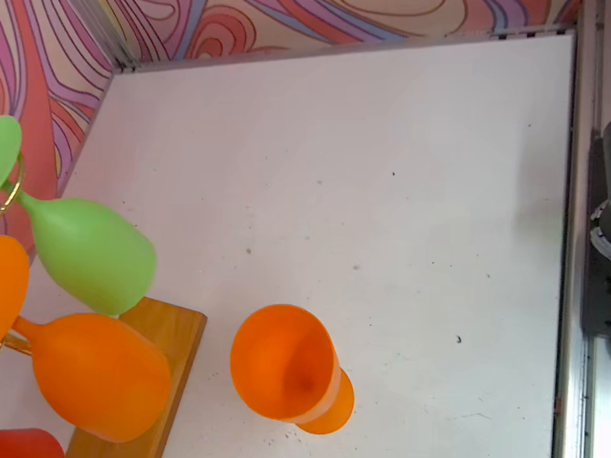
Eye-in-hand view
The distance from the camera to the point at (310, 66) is 712 mm.
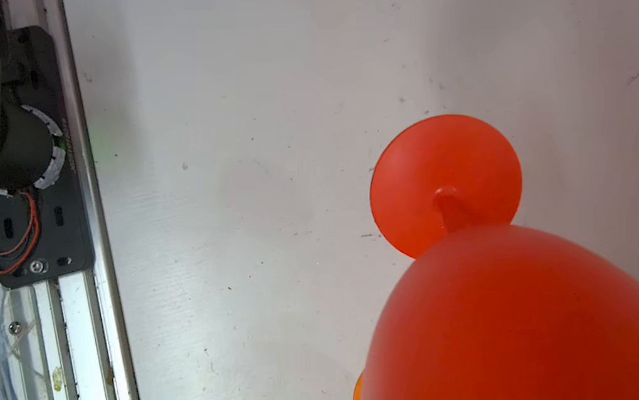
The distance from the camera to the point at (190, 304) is 365 mm.
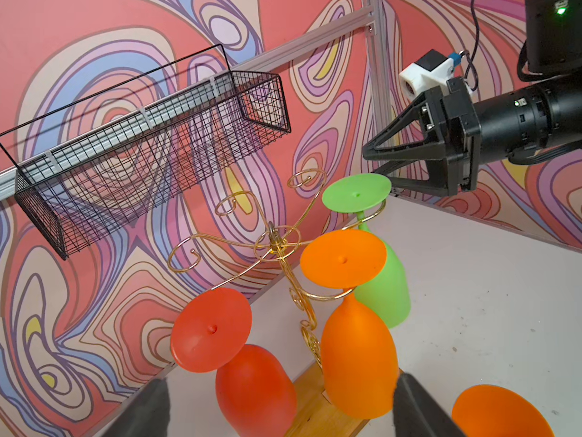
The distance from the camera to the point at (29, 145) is 456 mm.
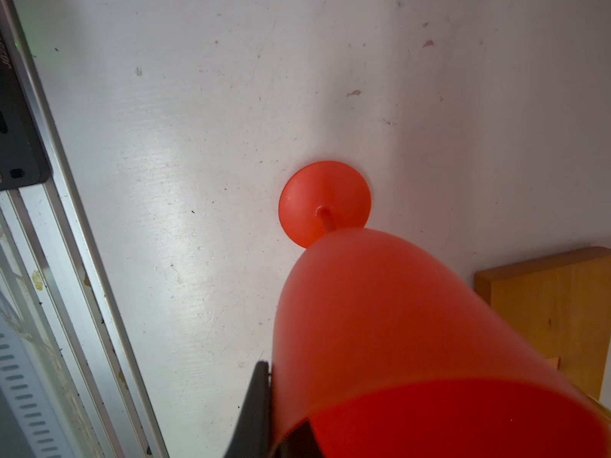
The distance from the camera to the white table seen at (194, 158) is 200 mm.
